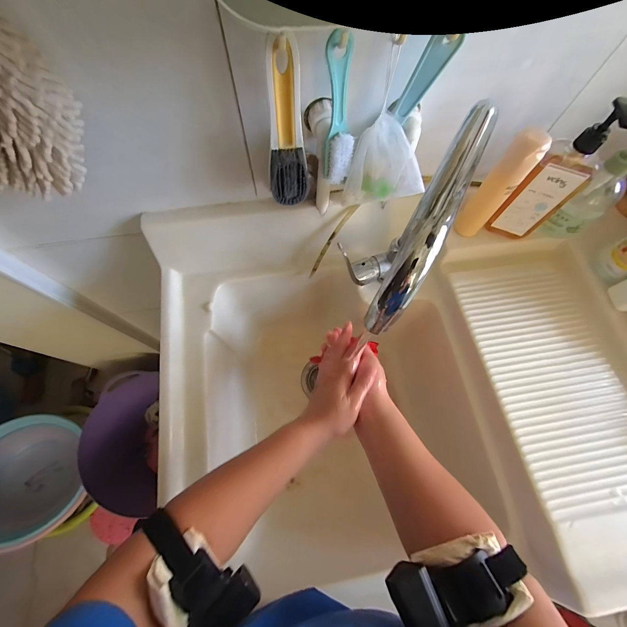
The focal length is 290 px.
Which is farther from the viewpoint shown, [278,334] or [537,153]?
[278,334]

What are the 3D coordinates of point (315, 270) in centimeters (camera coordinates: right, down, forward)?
(0.3, -7.6, 52.1)

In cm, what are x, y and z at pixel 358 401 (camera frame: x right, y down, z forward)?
(5.3, 10.4, 34.7)

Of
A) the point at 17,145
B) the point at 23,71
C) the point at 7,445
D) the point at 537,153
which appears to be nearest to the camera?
the point at 23,71

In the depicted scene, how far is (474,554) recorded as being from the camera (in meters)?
0.245

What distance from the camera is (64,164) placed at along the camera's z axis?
1.001 ft

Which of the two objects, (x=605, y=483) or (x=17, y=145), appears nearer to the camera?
(x=17, y=145)

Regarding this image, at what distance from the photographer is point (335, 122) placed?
1.070 feet

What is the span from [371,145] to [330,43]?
113 mm

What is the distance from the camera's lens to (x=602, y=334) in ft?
1.545

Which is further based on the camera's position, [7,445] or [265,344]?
[7,445]

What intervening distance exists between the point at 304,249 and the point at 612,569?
56.8cm

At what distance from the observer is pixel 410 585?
241 mm

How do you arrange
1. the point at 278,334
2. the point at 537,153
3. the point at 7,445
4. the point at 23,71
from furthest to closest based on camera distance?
the point at 7,445, the point at 278,334, the point at 537,153, the point at 23,71

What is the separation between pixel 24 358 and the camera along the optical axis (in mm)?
1109

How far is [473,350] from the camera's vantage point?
1.489 feet

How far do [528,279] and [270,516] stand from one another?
2.093 ft

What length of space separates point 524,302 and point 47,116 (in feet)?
2.110

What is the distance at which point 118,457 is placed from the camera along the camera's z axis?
0.899m

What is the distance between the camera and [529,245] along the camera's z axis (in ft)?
1.640

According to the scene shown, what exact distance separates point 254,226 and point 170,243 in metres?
0.140

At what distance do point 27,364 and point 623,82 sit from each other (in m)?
1.768

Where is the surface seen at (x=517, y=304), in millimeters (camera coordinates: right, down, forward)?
(328, -14, 471)
